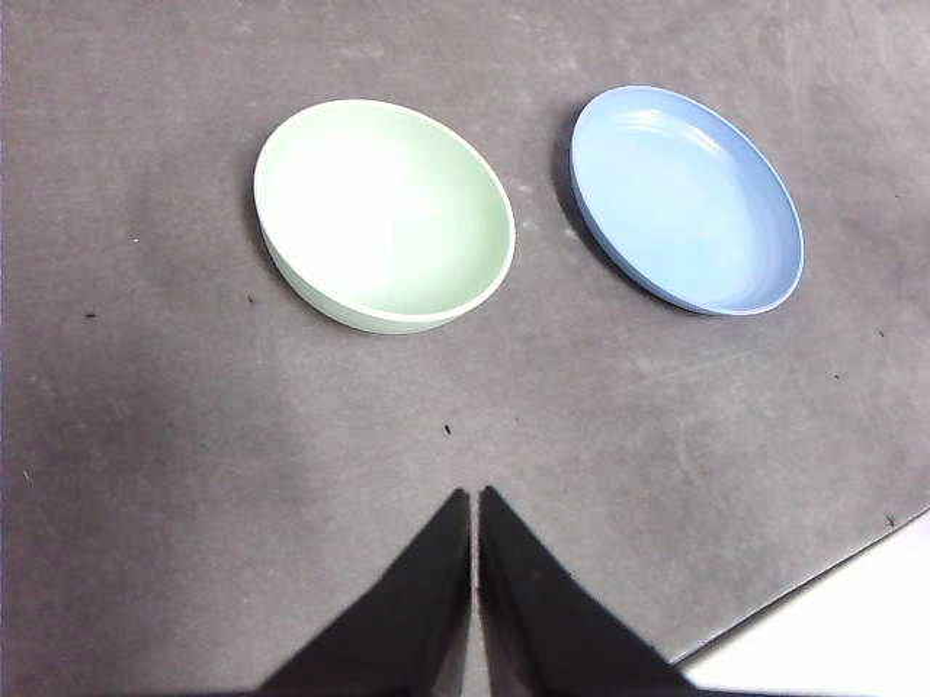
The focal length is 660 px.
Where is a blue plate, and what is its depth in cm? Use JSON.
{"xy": [686, 198], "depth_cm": 51.3}
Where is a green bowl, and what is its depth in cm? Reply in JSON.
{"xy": [385, 212], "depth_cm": 39.2}
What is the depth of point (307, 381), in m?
0.340
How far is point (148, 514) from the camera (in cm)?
28.7
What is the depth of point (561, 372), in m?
0.402
